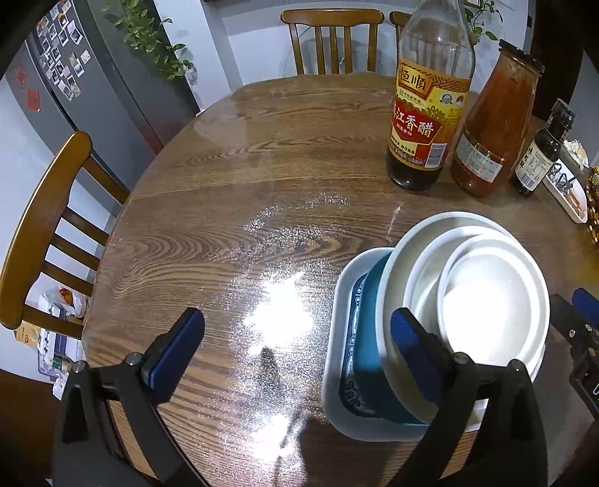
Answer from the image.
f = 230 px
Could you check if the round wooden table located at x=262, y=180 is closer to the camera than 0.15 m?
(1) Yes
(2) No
2
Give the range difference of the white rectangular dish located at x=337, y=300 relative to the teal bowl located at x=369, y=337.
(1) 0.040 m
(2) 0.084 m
1
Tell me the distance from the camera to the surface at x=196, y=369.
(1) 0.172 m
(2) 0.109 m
1
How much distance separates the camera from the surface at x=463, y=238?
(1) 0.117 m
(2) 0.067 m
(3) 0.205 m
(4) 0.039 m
1
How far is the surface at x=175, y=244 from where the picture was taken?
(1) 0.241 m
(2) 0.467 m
1
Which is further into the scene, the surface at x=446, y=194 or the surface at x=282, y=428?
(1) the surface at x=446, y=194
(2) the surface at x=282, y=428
1
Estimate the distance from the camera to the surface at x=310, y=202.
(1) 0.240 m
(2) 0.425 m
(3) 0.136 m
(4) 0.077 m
1
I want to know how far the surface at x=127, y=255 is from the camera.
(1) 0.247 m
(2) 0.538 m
1
